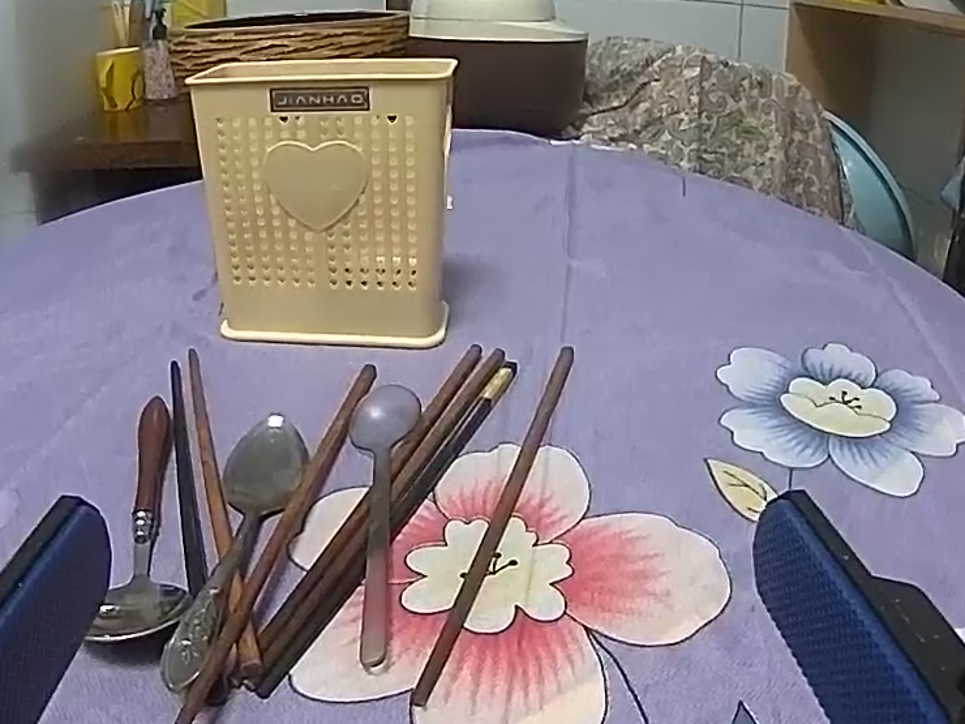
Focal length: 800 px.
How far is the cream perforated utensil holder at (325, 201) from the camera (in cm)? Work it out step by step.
Physical size ≈ 13.4 cm
Edges: (206, 202), (446, 202)
Size in pixels = 446 − 206 = 240 px
Distance from the camera = focal length × physical size / size in pixels = 800 × 13.4 / 240 = 44.7 cm
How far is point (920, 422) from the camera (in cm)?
35.7
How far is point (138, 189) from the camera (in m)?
1.147
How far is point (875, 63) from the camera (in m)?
1.373
